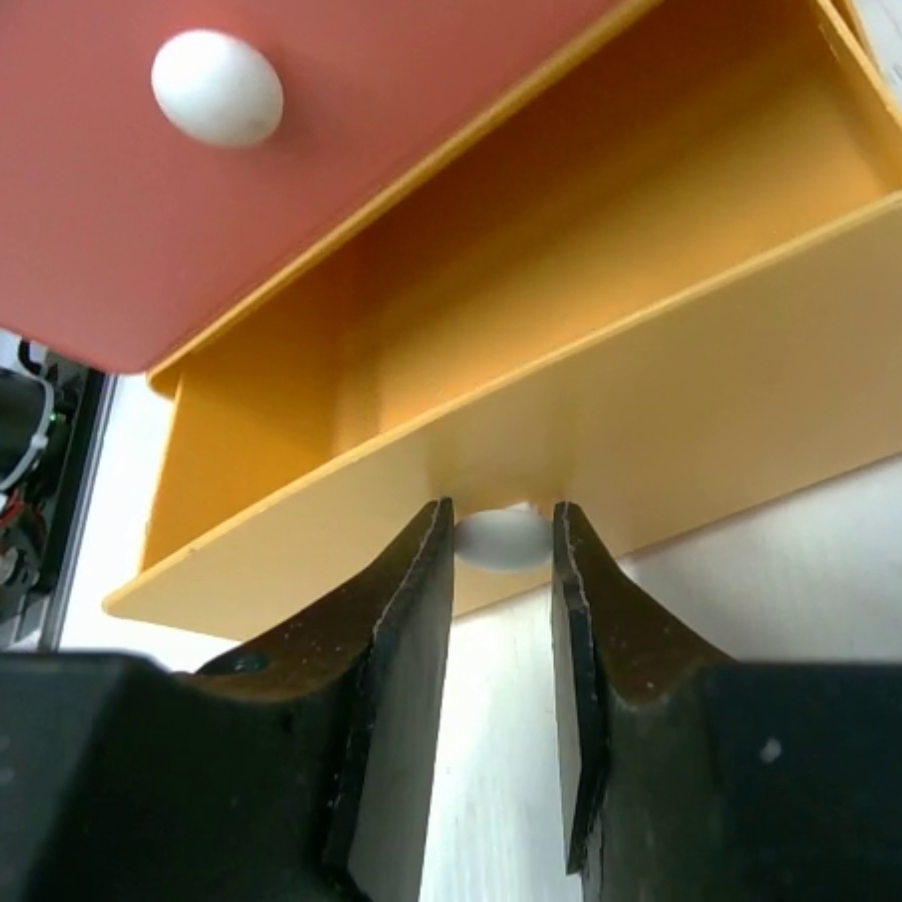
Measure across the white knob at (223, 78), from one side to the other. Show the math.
Actual size ≈ 1.9 cm
Edges: (195, 135), (242, 41)
Apparent size = √((242 - 195)² + (135 - 41)²) = 105 px
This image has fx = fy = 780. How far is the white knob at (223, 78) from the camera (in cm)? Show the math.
Depth = focal length · actual size / apparent size = 780 · 1.9 / 105 = 14.1 cm
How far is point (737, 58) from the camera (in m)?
0.222
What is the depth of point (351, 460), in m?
0.133
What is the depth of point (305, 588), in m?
0.173
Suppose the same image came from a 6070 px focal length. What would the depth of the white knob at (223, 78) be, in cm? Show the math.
Depth = focal length · actual size / apparent size = 6070 · 1.9 / 105 = 109.8 cm
